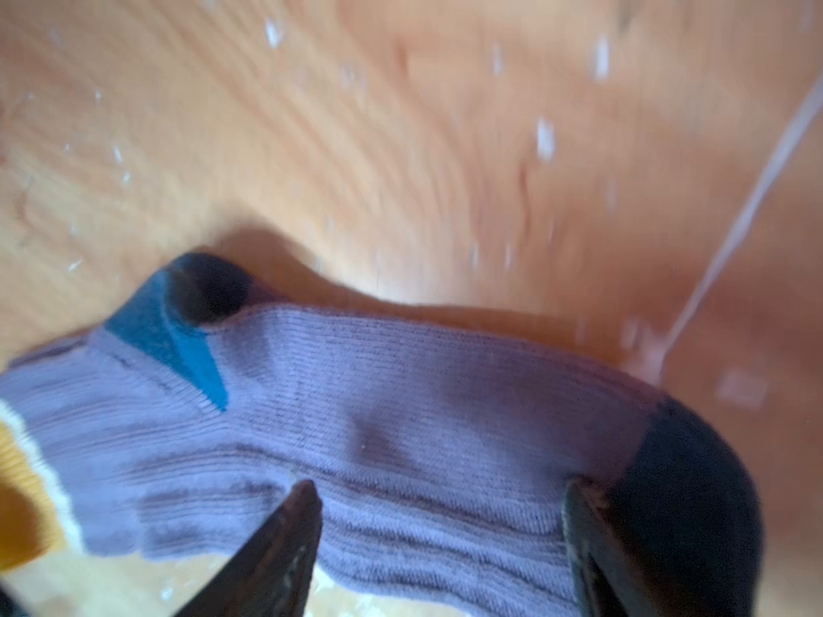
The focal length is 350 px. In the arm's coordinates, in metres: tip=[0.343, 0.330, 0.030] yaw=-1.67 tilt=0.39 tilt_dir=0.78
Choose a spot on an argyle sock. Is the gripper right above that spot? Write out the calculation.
Argyle sock: pixel (172, 418)
Spot straight below the gripper: (447, 478)
Error right in the image ≈ -0.108 m
Error up in the image ≈ 0.000 m
Image right, in the arm's axes = (cos(yaw), sin(yaw)) = (cos(-1.67), sin(-1.67)) = (-0.099, -0.995)
Image up, in the arm's axes = (-sin(yaw), cos(yaw)) = (0.995, -0.099)
Move = error right × image right + error up × image up = -0.108 × (-0.099, -0.995) + 0.000 × (0.995, -0.099) = (0.011, 0.107) m
Target = tip + move = (0.343, 0.330) + (0.011, 0.107) = (0.354, 0.437) m
Length of the move = √(0.011² + 0.107²) = 0.108 m
Lined up (within 0.02 m)? 0.108 ≥ 0.02, so no
